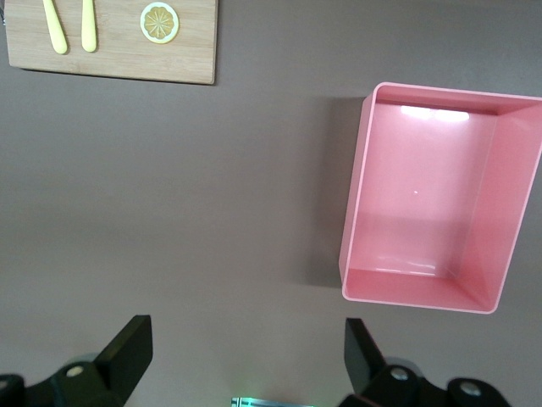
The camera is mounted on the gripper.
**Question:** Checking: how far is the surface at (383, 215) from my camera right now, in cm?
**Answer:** Somewhere near 57.3 cm.

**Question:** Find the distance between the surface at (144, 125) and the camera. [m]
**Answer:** 0.553 m, roughly.

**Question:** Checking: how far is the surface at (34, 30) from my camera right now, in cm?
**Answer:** Estimated at 51.0 cm.

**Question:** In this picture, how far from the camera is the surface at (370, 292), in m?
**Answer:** I'd estimate 0.523 m.

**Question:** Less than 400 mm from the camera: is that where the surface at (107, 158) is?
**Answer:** No

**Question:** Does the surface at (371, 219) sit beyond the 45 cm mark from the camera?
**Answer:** Yes

